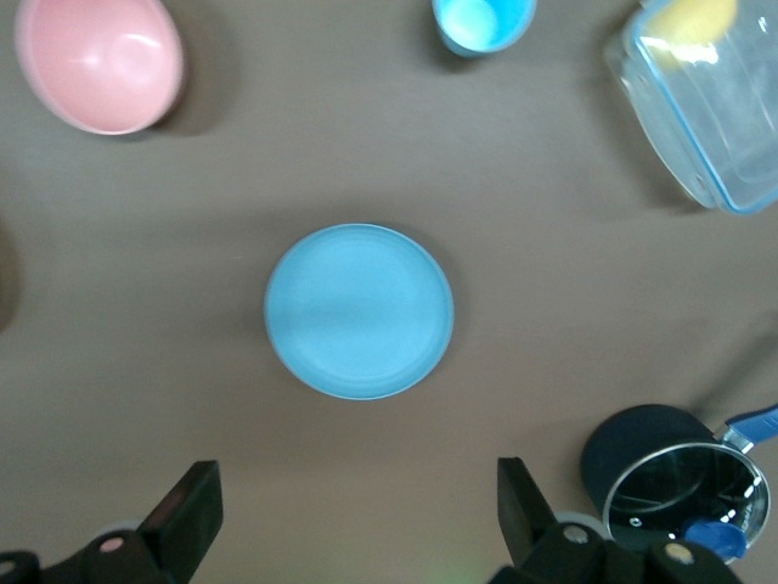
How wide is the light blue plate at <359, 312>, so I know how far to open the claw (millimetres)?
206 mm
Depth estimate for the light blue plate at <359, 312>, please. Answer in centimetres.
52.0 cm
